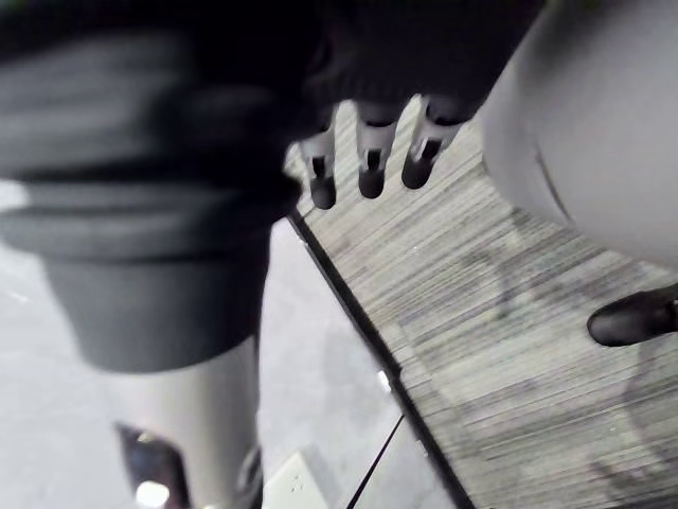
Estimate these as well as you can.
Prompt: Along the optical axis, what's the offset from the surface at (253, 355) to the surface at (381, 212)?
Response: about 58.8 cm

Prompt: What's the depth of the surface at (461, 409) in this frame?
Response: about 64.6 cm

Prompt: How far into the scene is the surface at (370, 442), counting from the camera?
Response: about 61.8 cm

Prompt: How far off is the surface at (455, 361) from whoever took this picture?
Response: about 63.8 cm

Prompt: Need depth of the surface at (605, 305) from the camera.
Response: about 51.3 cm

